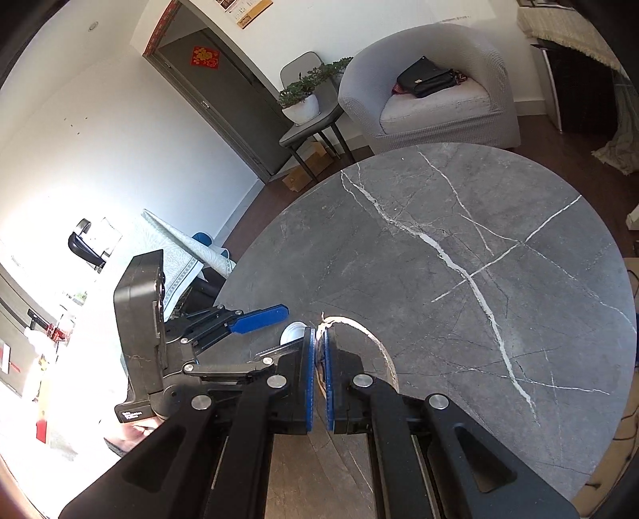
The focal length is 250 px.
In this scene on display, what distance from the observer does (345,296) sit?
0.218 metres

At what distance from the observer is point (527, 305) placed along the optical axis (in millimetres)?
116

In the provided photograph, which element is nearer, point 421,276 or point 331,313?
point 421,276

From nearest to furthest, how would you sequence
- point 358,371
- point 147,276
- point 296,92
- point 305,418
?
1. point 305,418
2. point 358,371
3. point 147,276
4. point 296,92

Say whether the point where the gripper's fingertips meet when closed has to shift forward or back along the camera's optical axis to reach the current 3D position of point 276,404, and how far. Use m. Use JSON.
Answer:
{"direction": "back", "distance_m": 0.058}

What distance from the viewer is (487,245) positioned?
0.523ft

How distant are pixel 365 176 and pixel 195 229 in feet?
6.585

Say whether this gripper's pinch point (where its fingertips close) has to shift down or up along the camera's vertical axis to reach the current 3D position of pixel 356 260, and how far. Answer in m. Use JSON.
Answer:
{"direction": "up", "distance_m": 0.045}

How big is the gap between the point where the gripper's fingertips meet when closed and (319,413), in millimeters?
78

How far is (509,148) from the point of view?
27.40 inches

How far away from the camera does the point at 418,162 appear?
27.3 cm

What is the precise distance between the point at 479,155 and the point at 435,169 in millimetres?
60

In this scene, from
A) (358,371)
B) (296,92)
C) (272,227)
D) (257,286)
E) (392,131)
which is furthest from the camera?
(296,92)

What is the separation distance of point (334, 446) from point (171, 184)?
87.24 inches

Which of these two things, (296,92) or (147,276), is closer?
(147,276)

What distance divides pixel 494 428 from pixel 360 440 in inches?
3.43

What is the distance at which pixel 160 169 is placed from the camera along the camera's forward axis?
1641 mm

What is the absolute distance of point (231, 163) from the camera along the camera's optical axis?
2.149m

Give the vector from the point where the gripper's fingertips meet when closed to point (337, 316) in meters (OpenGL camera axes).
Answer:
(0.015, -0.004, -0.079)

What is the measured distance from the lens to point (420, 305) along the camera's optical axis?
0.169 metres

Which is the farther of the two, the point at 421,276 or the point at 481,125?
the point at 481,125

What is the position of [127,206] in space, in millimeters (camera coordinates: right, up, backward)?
(-1528, 500, -1469)

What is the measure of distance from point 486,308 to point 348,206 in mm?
210

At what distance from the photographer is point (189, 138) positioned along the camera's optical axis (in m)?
1.793

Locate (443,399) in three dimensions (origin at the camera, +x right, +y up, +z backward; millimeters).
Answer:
(41, -43, -65)

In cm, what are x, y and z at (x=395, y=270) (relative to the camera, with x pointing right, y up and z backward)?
(6.5, -0.1, -20.3)

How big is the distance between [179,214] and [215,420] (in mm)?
2173
